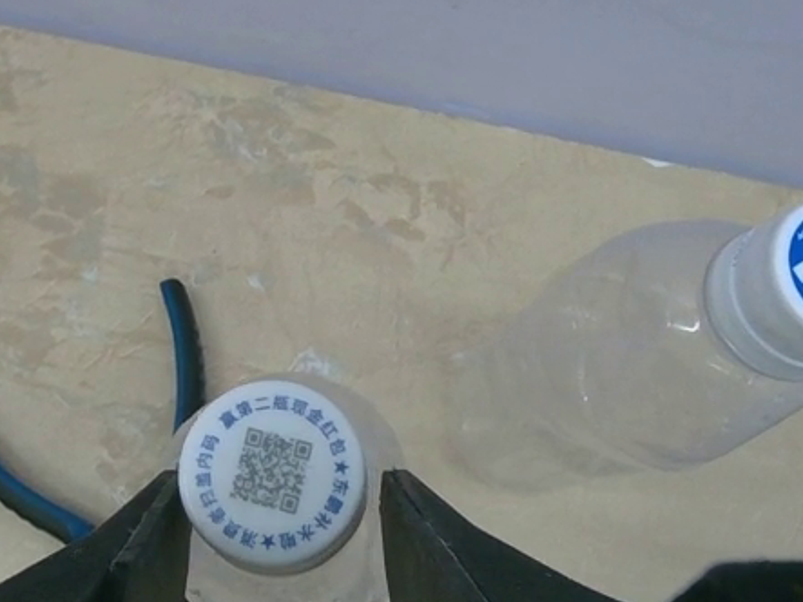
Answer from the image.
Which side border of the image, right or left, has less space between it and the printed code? Left.
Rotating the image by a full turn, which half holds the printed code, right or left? Left.
